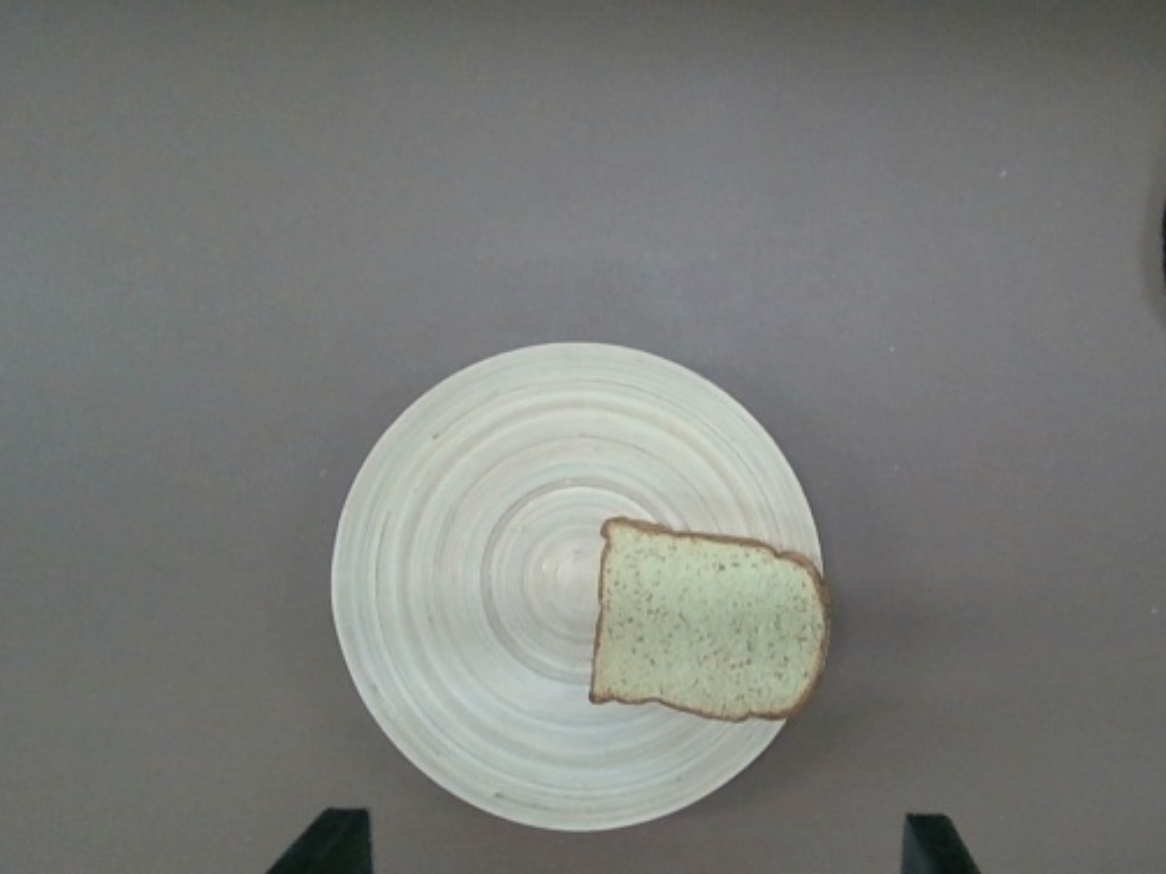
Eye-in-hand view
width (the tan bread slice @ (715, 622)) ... 14 centimeters
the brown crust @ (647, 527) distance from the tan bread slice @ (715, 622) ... 7 centimeters
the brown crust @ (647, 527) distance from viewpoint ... 55 centimeters
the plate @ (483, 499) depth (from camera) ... 56 centimeters
